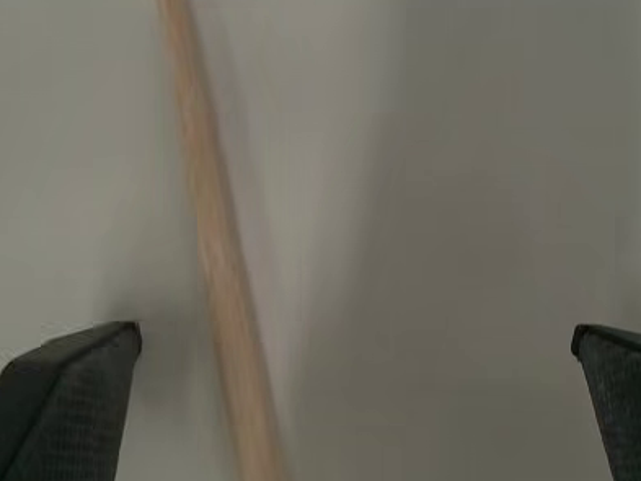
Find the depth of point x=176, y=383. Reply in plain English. 100 mm from the camera.
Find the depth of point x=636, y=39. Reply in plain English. 123 mm from the camera.
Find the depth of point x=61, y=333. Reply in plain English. 100 mm from the camera.
